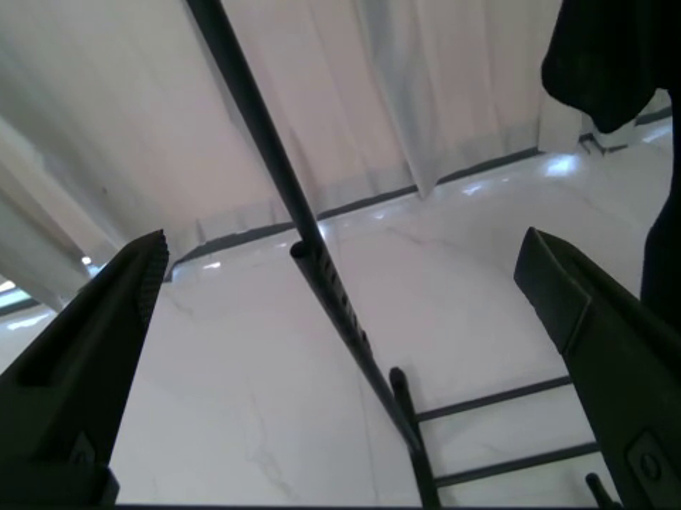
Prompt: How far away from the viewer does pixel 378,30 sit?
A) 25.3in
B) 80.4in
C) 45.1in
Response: C)

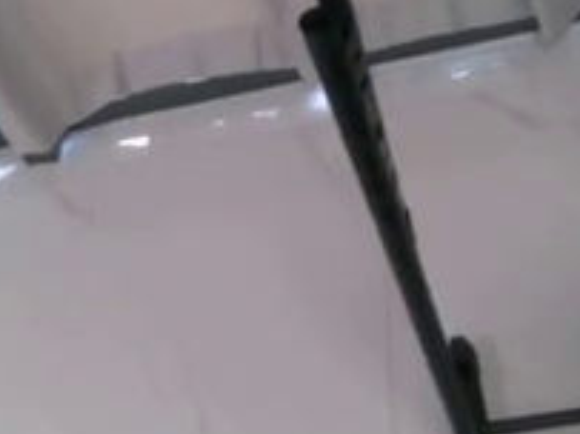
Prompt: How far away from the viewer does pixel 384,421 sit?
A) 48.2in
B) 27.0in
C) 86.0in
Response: A)

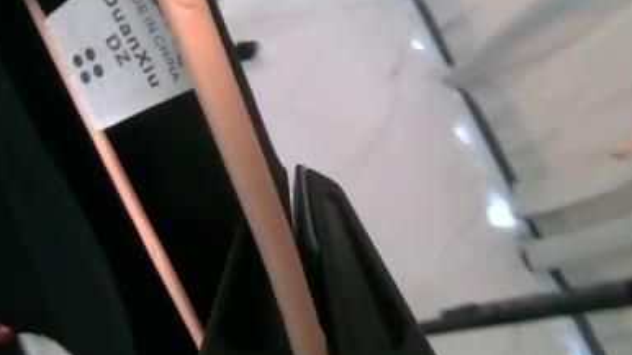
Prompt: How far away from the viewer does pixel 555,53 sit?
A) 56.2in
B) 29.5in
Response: A)

